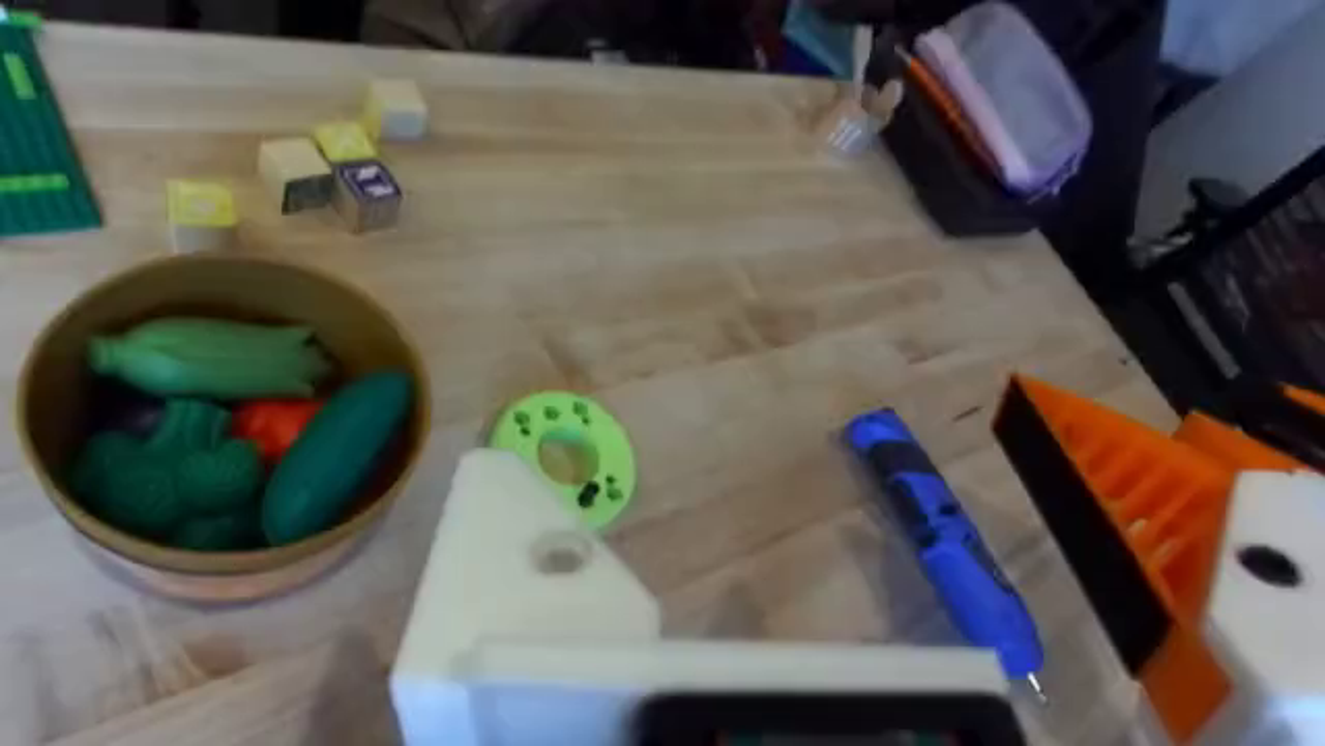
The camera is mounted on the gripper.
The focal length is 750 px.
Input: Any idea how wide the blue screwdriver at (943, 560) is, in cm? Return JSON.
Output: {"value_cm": 4.5}
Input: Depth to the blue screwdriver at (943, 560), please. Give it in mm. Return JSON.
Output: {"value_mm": 517}
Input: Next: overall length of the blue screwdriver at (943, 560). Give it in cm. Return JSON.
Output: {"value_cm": 23.5}
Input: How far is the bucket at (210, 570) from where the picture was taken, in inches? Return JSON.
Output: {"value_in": 10.8}
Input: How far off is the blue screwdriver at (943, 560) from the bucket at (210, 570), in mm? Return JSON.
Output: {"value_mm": 436}
